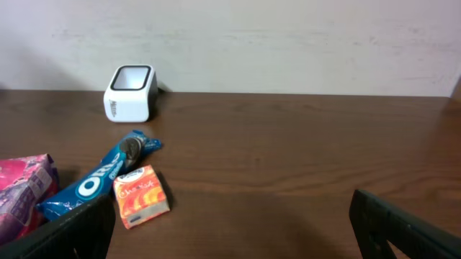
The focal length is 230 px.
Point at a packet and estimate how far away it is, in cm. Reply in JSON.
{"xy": [135, 146], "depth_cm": 35.5}
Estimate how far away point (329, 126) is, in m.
0.465
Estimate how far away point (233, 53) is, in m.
0.558
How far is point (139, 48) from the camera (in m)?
0.560
